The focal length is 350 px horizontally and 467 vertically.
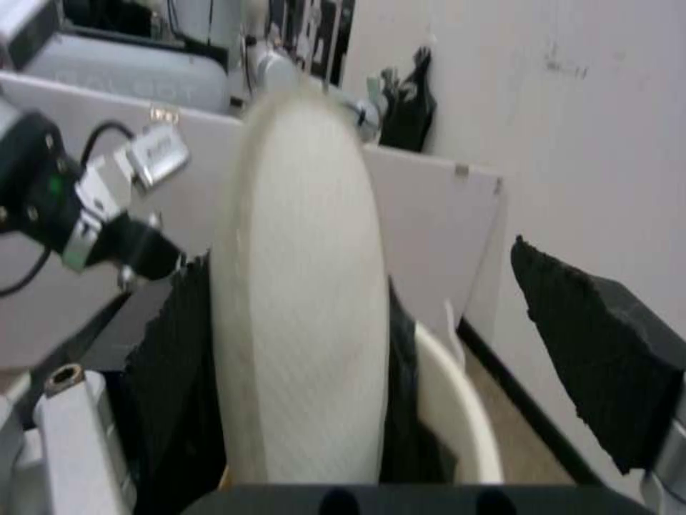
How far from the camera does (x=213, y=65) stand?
982mm

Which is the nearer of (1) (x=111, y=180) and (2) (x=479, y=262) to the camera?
(1) (x=111, y=180)

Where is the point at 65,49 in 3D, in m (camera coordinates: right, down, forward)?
(-0.698, -0.390, 0.862)

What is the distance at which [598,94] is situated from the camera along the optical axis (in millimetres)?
761

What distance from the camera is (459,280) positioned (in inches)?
40.03

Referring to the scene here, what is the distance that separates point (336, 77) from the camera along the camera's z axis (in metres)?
2.226

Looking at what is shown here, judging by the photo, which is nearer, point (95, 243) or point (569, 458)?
point (95, 243)

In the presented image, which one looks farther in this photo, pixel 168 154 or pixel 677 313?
pixel 677 313

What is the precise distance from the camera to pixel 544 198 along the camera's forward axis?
33.99 inches

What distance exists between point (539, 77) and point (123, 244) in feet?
3.221

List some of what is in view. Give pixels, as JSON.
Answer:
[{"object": "upright slipper", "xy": [303, 300]}]

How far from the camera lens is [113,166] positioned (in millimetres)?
244

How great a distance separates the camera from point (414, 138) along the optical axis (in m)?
1.259

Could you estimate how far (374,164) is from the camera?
774mm

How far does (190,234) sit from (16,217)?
0.481 metres

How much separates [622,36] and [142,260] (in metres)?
0.942

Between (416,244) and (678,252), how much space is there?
1.656 ft

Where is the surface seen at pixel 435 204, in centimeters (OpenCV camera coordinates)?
(23.1, -10.1, 88.1)
